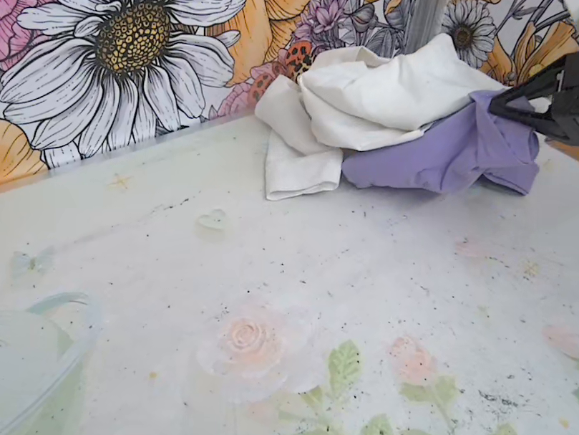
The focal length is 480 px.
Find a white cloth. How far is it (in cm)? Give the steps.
Position in the image: (363, 101)
Edges: (266, 157), (451, 44)
Apparent size = √((451 − 266)² + (157 − 44)²) = 217 px
True size ≈ 26.7 cm
Depth = focal length × true size ÷ apparent size = 480 × 26.7 ÷ 217 = 59.1 cm
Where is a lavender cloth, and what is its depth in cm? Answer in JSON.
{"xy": [473, 145], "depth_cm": 53.8}
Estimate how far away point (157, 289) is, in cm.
48.4
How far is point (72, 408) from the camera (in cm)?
38.8
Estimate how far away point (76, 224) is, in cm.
54.5
